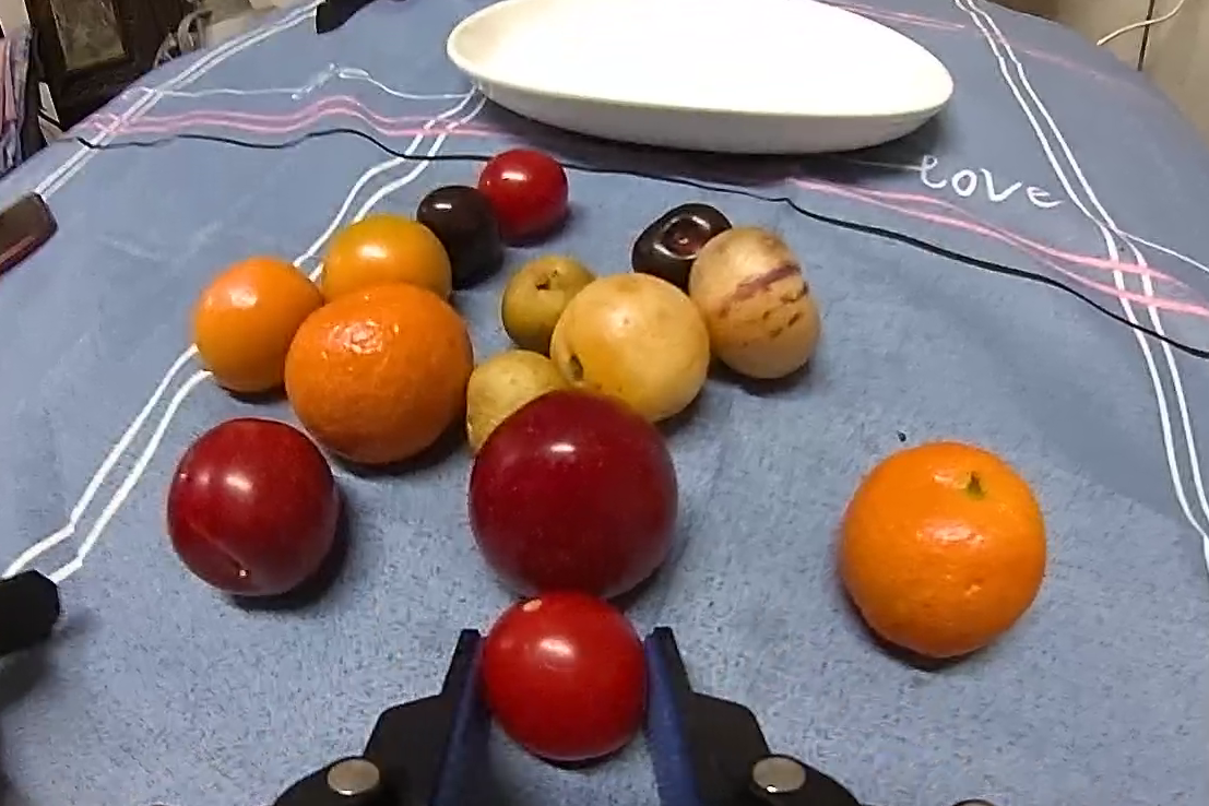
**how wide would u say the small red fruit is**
1.1in.

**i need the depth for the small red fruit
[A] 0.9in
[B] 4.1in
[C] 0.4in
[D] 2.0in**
B

